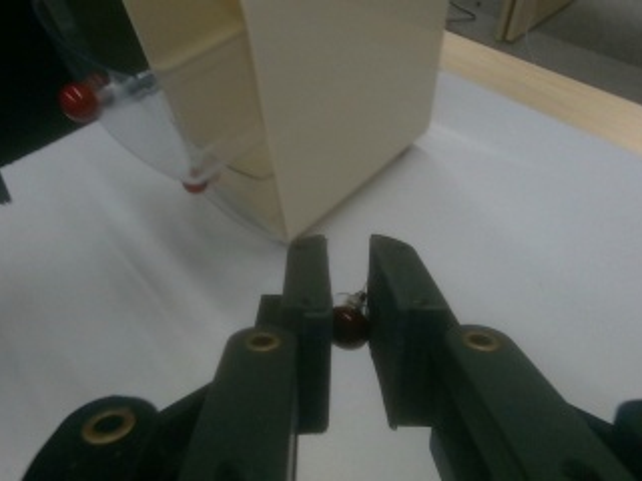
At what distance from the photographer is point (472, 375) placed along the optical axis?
0.204ft

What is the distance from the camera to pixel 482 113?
389 mm

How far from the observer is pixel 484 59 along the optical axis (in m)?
0.476

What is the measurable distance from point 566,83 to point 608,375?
0.316 metres

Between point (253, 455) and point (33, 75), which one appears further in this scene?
point (33, 75)

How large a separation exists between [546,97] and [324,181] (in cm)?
28.0

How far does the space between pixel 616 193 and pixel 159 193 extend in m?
0.351

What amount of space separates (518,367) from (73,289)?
315 mm

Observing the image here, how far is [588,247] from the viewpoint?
0.297 m

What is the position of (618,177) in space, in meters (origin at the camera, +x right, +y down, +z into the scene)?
(0.224, -0.048, 0.333)

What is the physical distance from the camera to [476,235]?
30.9 centimetres

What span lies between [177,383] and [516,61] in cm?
45.8

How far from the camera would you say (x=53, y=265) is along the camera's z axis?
0.317 m

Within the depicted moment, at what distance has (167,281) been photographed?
30.2 cm

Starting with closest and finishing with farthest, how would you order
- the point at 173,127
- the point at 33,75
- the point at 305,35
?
the point at 173,127 < the point at 305,35 < the point at 33,75

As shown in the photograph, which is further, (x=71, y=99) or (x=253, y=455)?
(x=71, y=99)

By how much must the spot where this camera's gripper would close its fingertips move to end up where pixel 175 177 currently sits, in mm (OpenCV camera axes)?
(-77, -40, 99)

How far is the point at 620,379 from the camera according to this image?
0.798ft

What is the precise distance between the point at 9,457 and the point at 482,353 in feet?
0.925

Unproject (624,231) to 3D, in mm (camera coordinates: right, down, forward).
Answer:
(208, -6, 303)

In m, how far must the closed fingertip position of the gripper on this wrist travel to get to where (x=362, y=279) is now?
0.183

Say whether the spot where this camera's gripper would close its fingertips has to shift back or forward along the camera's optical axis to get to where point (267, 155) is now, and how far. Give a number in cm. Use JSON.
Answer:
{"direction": "forward", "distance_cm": 12.2}

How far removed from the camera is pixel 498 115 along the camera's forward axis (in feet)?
1.268

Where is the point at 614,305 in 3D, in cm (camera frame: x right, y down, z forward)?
(18.0, 4.0, 27.0)

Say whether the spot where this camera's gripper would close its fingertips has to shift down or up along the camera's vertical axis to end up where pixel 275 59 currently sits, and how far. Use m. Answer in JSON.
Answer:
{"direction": "up", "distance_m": 0.092}

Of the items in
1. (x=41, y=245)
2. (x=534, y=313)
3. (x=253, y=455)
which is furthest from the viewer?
(x=41, y=245)

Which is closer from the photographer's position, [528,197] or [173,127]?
[173,127]
